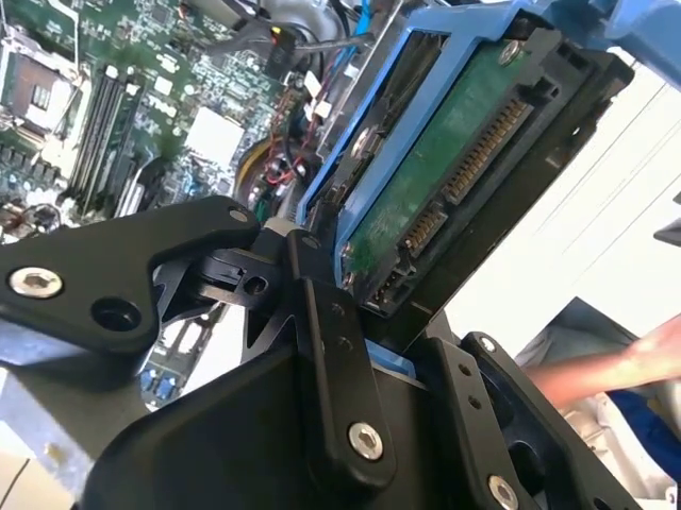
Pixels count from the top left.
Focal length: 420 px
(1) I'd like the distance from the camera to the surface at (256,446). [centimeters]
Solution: 6.4 cm
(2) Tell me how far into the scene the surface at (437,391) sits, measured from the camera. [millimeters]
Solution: 94 mm
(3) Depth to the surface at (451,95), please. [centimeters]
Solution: 10.6 cm
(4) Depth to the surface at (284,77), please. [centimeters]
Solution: 39.6 cm
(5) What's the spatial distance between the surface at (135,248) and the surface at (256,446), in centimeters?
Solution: 4.4 cm
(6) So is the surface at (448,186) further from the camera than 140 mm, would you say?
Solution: No
